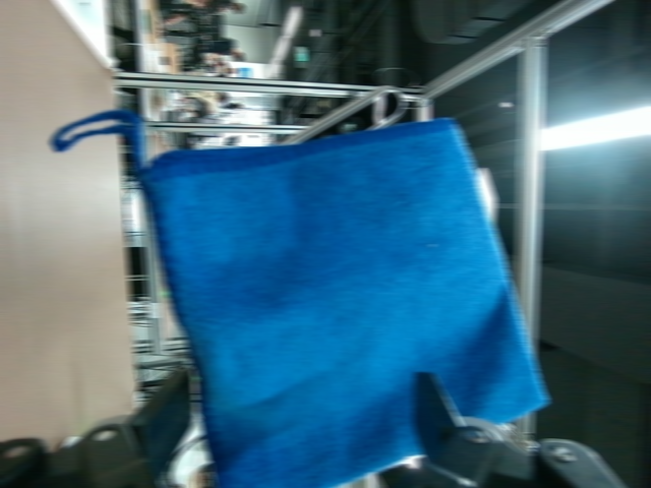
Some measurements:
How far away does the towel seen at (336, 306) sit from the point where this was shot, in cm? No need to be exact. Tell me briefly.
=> Roughly 16 cm from the viewpoint.
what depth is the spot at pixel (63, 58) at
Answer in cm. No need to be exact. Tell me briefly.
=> About 86 cm.
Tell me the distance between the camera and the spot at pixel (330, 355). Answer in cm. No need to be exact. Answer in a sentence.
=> Its depth is about 16 cm.
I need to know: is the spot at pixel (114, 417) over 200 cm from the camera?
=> No.
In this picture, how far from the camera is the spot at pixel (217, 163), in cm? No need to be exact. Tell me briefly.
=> Around 16 cm.
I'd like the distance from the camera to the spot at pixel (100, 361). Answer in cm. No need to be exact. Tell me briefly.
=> About 104 cm.
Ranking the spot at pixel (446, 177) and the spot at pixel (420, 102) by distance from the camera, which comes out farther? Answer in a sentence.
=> The spot at pixel (420, 102) sits farther back.
